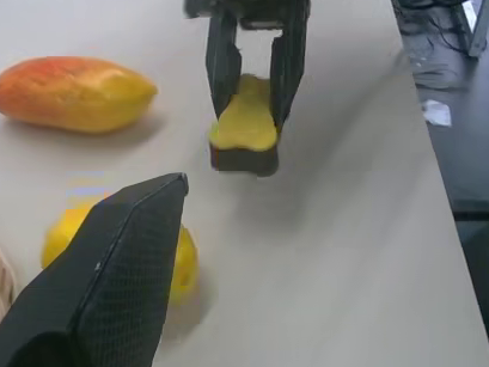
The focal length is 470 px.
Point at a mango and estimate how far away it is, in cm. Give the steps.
Location: (68, 92)
Endpoints: (66, 129), (78, 57)
Size in pixels = √((78 - 66)² + (129 - 57)²) = 73 px
Actual size ≈ 4.9 cm
Distance from the camera = focal length · actual size / size in pixels = 470 · 4.9 / 73 = 31.5 cm
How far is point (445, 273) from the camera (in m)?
0.251
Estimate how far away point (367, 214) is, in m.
0.278
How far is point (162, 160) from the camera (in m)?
0.313
